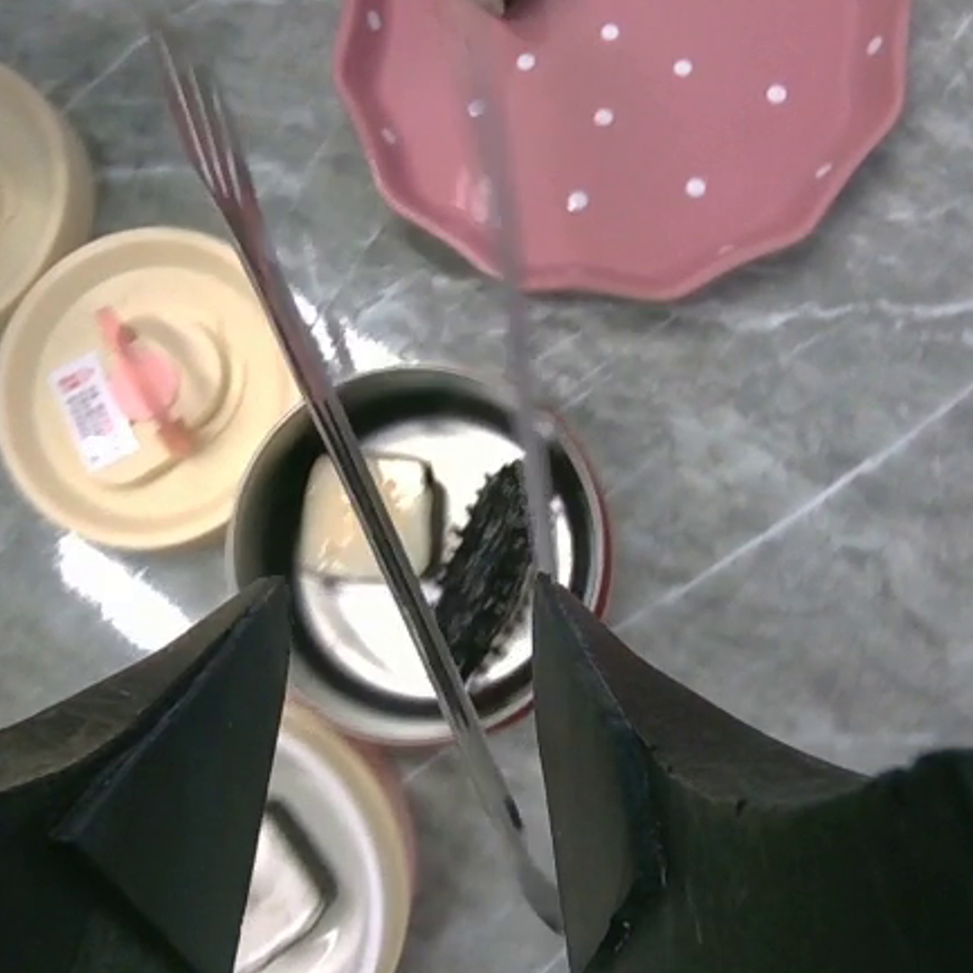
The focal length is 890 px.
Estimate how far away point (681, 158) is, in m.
0.31
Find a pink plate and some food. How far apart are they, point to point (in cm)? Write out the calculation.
Pink plate: pixel (697, 99), depth ≈ 31.0 cm
Food: pixel (333, 540), depth ≈ 28.2 cm
Gap in the image plane ≈ 19.7 cm
Depth gap = 31.0 - 28.2 = 2.8 cm
Straight-line distance = sqrt(gap in the image plane^2 + depth gap^2) = sqrt(19.7^2 + 2.8^2) = 19.9 cm
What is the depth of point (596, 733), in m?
0.09
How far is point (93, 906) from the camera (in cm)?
6.7
